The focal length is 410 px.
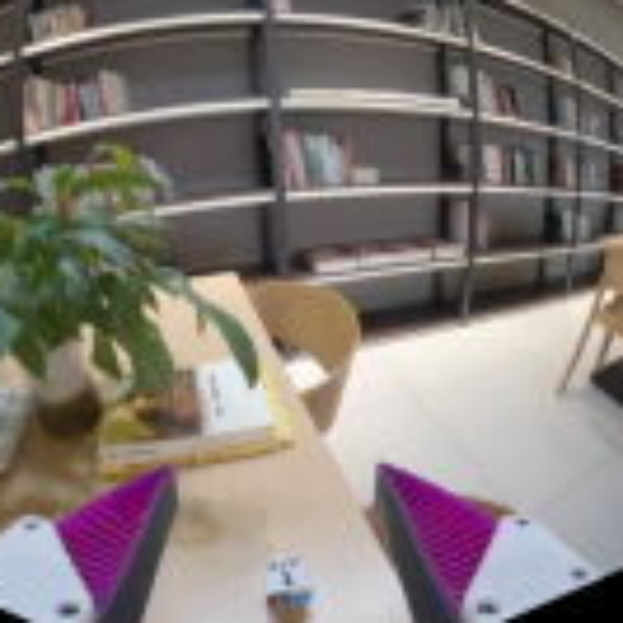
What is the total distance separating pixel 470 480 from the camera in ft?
4.193

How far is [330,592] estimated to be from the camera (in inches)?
11.31

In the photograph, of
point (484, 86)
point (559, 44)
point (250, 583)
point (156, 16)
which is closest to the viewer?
point (250, 583)

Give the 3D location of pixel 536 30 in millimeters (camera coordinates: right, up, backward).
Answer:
(1681, 1975, -2021)

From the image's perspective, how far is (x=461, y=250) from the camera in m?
2.194

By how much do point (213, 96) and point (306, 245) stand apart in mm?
922

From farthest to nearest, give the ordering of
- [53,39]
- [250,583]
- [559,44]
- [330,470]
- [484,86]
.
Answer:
[559,44]
[484,86]
[53,39]
[330,470]
[250,583]

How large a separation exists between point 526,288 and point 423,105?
163.9 cm

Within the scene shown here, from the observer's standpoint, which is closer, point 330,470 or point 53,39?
point 330,470

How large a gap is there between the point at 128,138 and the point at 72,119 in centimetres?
31.6

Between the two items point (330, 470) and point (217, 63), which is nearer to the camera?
point (330, 470)

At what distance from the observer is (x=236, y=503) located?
380 mm

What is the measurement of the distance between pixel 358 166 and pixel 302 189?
0.474m

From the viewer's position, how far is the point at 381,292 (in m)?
2.434

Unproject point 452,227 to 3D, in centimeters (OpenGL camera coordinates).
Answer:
(84.0, 49.4, -229.9)

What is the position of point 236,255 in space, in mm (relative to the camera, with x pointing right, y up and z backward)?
(-385, 293, -2092)

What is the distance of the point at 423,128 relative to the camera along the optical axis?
6.930 feet

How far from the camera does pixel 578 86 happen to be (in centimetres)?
195.2

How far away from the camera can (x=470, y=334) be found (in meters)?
2.231

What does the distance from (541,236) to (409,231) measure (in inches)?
46.45

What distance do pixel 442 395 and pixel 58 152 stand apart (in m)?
2.104

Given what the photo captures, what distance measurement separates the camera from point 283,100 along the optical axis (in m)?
1.573

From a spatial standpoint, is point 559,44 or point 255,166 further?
point 559,44
